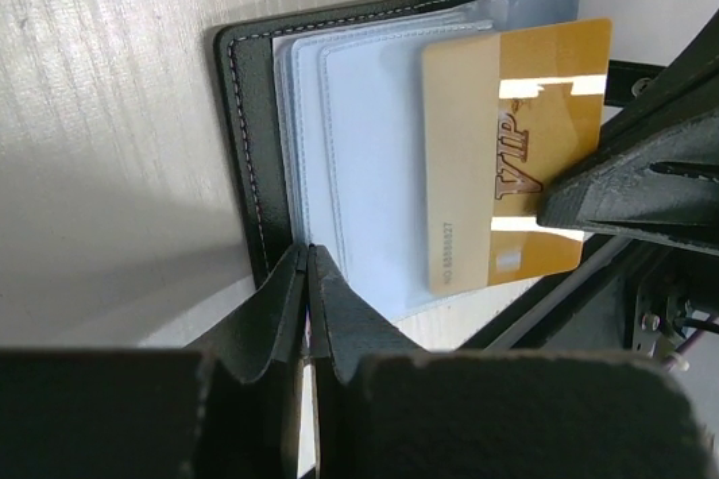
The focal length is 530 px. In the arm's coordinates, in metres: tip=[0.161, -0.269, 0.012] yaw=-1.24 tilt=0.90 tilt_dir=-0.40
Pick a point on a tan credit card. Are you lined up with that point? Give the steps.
Tan credit card: at (515, 97)
Where the gripper would land if lowered straight down: (299, 253)
Gap right in the picture ≈ 0.051 m
Gap up in the picture ≈ 0.043 m
Picture right, in the arm's axes = (cos(yaw), sin(yaw)) = (cos(-1.24), sin(-1.24)) = (0.325, -0.946)
Picture up, in the arm's axes = (-sin(yaw), cos(yaw)) = (0.946, 0.325)
Move = gap right · picture right + gap up · picture up = 0.051 · (0.325, -0.946) + 0.043 · (0.946, 0.325) = (0.057, -0.034) m
Target = tip + move = (0.161, -0.269) + (0.057, -0.034) = (0.218, -0.303) m
Distance to move = √(0.057² + (-0.034)²) = 0.066 m
Lined up (within 0.02 m)? 0.066 ≥ 0.02, so no
